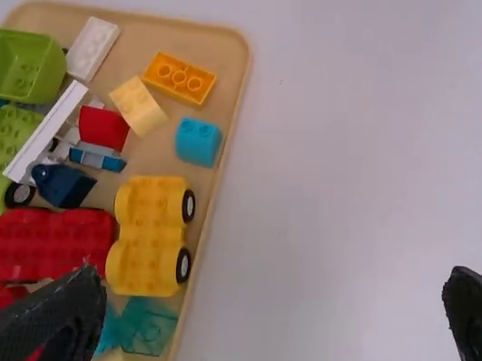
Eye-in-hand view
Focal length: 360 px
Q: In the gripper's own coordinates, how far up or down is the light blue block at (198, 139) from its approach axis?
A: Down by 4.4 cm.
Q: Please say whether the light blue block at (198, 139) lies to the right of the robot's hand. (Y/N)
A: N.
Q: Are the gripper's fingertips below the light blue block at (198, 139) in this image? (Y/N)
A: Y.
